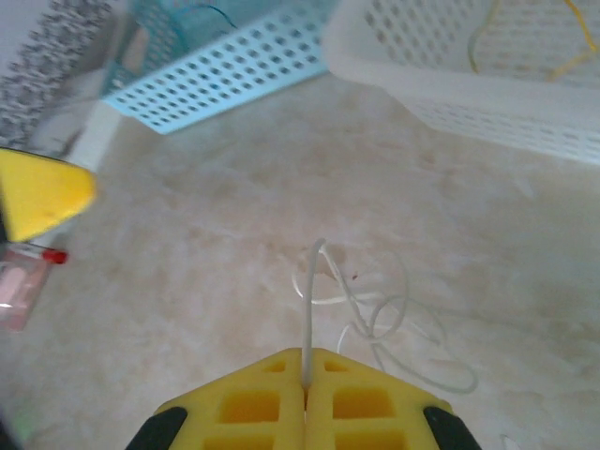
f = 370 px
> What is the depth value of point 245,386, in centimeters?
7.1
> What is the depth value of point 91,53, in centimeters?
63.9
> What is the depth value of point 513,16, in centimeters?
27.3
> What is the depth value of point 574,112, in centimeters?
13.5
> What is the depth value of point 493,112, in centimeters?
15.6
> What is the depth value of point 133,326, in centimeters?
35.8
